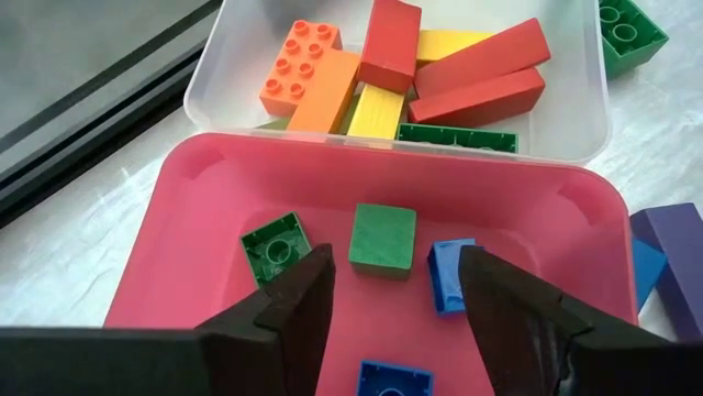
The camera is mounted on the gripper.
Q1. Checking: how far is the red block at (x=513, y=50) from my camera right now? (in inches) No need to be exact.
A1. 8

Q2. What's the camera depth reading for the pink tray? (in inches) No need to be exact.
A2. 7

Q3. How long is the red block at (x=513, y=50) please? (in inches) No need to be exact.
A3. 3

